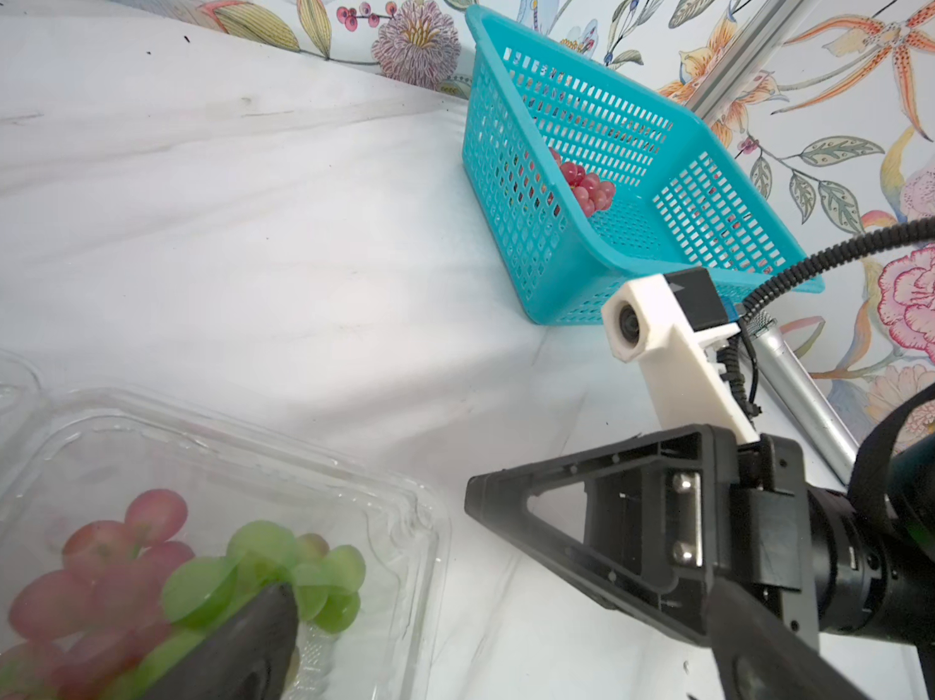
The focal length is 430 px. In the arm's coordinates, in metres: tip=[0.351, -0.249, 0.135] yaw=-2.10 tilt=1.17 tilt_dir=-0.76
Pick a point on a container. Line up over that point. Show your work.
Container: at (102, 445)
Where the gripper would land: (366, 657)
Error right in the image ≈ -0.122 m
Error up in the image ≈ 0.063 m
Image right, in the arm's axes = (cos(yaw), sin(yaw)) = (cos(-2.10), sin(-2.10)) = (-0.505, -0.863)
Image up, in the arm's axes = (-sin(yaw), cos(yaw)) = (0.863, -0.505)
Move = error right × image right + error up × image up = -0.122 × (-0.505, -0.863) + 0.063 × (0.863, -0.505) = (0.116, 0.073) m
New position = tip + move = (0.351, -0.249) + (0.116, 0.073) = (0.467, -0.176) m
Distance to move = √(0.116² + 0.073²) = 0.137 m
Already lined up (within 0.02 m)? 0.137 ≥ 0.02, so no
